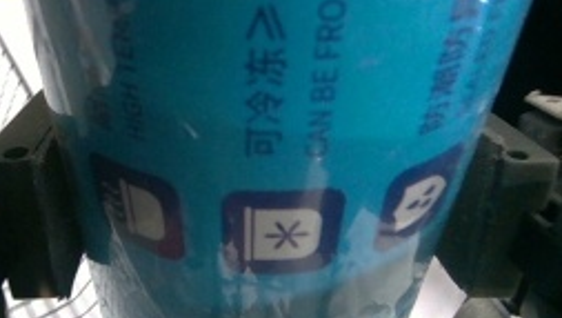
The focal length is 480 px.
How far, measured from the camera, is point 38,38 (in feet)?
0.201

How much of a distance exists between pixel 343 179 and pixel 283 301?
2.3cm

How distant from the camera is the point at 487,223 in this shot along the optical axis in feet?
0.291

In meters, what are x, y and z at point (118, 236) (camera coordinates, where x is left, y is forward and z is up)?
(0.025, 0.072, -0.012)

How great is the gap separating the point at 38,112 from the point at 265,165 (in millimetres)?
54

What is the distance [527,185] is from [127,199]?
0.065 meters

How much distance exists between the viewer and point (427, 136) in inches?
2.53

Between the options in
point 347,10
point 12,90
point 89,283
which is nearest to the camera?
point 347,10

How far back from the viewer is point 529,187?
8.5 centimetres

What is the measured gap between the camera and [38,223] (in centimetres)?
7.5

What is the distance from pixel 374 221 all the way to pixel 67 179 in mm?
51

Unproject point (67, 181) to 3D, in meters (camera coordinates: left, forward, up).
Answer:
(0.037, 0.080, -0.004)

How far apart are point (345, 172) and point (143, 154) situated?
0.084 ft

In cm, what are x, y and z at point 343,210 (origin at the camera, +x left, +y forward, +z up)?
(-0.8, 6.6, -0.7)

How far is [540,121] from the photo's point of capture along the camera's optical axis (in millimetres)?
512

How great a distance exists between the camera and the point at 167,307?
0.251 ft

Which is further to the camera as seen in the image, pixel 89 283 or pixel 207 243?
pixel 89 283

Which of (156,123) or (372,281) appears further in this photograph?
(372,281)

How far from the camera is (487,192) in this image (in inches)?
3.45

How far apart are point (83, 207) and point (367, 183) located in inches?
1.80

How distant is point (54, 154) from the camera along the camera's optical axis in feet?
0.255

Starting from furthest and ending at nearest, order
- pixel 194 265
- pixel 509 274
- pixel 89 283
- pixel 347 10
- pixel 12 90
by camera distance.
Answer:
pixel 12 90, pixel 89 283, pixel 509 274, pixel 194 265, pixel 347 10
